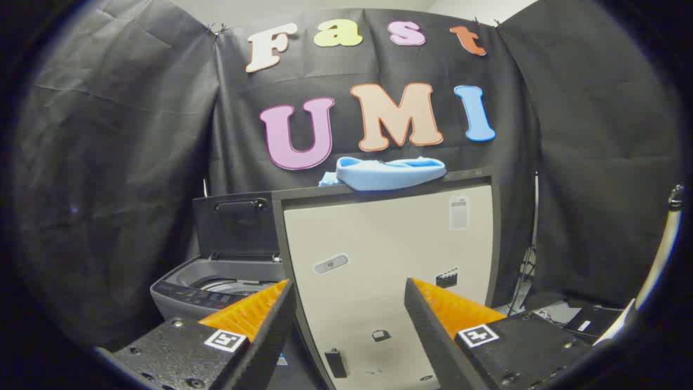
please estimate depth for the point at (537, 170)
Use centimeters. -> 80.6 cm
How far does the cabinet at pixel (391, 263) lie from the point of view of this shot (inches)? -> 13.2 in
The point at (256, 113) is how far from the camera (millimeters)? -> 830 mm
